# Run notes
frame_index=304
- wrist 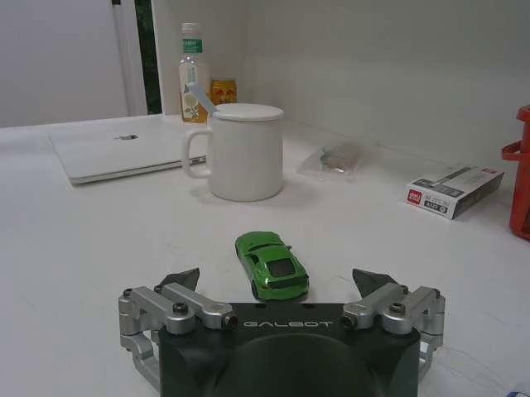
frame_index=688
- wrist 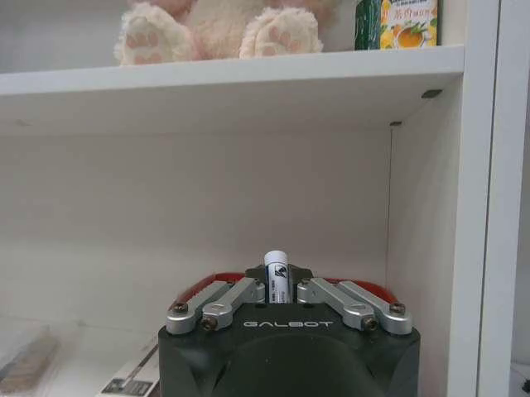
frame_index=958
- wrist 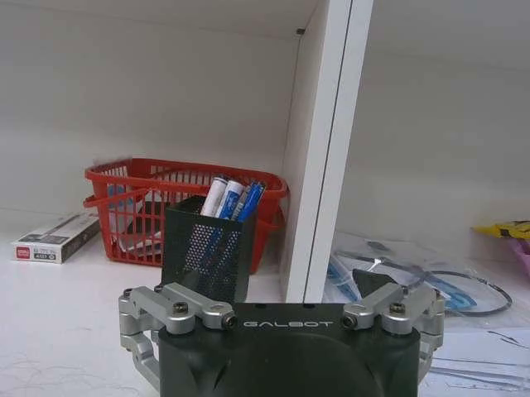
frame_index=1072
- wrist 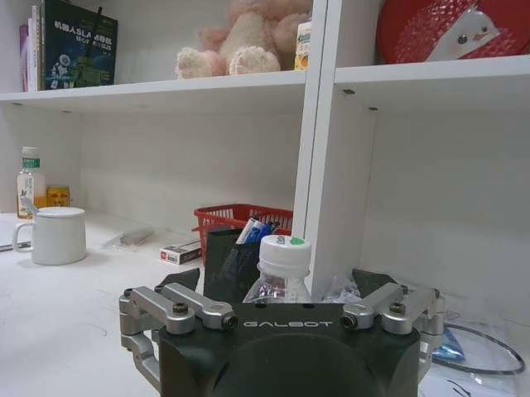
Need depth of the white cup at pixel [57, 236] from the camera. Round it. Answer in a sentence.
From the lens, the white cup at pixel [57, 236] is about 0.59 meters away.
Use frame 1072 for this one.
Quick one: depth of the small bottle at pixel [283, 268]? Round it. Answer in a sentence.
The z-distance from the camera to the small bottle at pixel [283, 268] is 0.20 meters.
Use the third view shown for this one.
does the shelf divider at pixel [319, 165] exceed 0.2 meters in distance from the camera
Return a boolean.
true
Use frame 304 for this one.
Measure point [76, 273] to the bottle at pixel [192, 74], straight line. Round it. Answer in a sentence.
The direct distance between point [76, 273] and the bottle at pixel [192, 74] works out to 0.55 meters.
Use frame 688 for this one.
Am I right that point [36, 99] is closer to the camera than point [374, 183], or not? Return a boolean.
true
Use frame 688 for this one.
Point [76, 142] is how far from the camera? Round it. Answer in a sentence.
Point [76, 142] sits 0.54 meters from the camera.
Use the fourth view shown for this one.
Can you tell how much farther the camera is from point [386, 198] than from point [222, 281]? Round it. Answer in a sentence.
The offset in depth of point [386, 198] relative to point [222, 281] is 0.14 meters.
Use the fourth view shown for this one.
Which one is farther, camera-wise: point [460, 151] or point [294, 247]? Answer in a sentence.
When point [460, 151] and point [294, 247] are compared by camera distance, the farther is point [460, 151].
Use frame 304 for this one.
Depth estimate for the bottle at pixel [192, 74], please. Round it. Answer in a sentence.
The distance between the camera and the bottle at pixel [192, 74] comes out to 0.70 meters.
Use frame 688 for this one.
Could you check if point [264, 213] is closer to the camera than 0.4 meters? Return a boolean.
false
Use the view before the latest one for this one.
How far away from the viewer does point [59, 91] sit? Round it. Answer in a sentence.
The photo places point [59, 91] at a depth of 0.52 meters.
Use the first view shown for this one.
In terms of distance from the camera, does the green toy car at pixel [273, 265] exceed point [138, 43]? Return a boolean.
false
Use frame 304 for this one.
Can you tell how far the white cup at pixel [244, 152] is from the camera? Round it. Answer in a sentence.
From where the picture was taken, the white cup at pixel [244, 152] is about 0.35 meters away.
